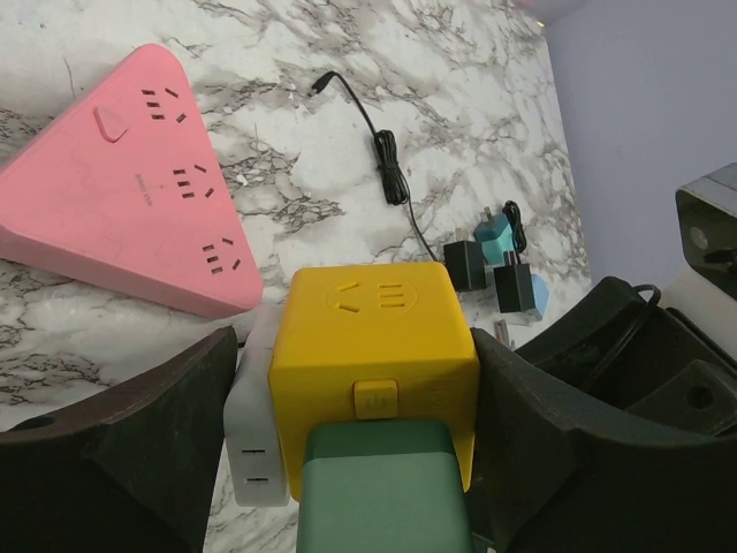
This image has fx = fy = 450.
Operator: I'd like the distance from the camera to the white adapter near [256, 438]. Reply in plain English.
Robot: Roughly 13.2 cm from the viewpoint.
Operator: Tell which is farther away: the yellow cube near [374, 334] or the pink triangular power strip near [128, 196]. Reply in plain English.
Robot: The pink triangular power strip, by depth.
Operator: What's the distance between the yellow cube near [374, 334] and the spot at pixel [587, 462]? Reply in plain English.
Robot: It's about 7.1 cm.
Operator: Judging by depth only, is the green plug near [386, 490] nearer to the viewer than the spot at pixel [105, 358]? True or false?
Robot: True
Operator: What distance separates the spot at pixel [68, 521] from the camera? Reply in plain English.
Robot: 6.6 cm from the camera.
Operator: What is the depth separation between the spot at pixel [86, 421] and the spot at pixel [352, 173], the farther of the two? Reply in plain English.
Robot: Around 30.1 cm deeper.
